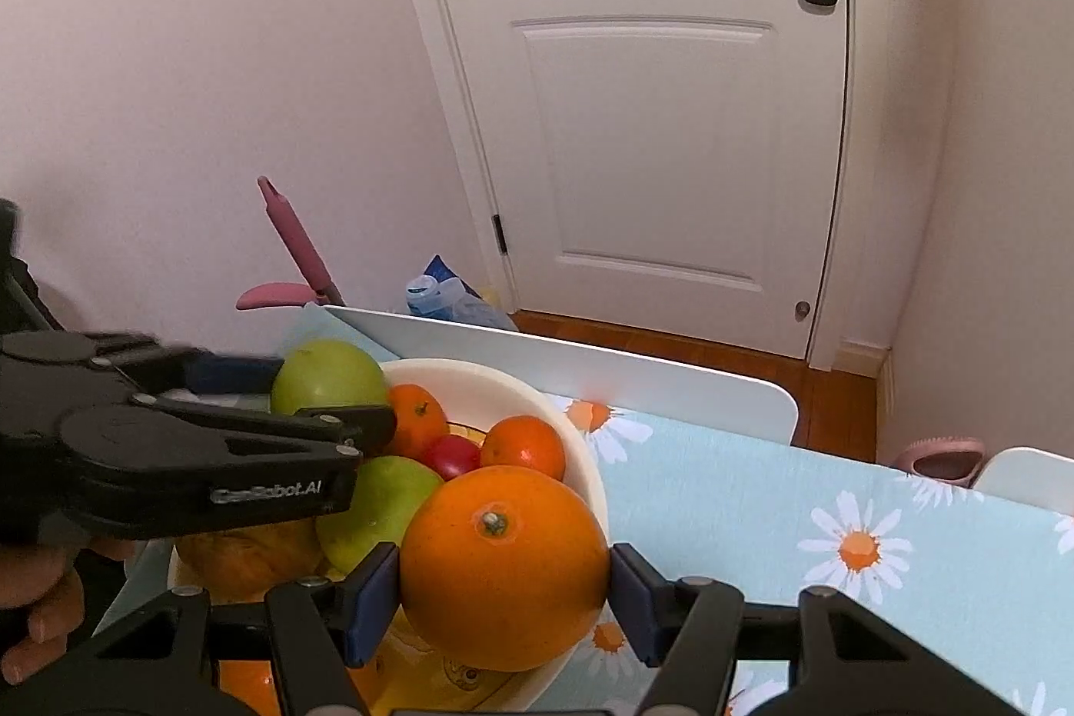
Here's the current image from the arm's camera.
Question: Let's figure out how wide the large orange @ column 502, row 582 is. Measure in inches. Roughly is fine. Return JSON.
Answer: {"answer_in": 2}

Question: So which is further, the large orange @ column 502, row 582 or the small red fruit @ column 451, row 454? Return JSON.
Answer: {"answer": "small red fruit"}

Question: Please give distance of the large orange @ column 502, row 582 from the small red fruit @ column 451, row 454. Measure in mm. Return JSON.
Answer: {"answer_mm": 138}

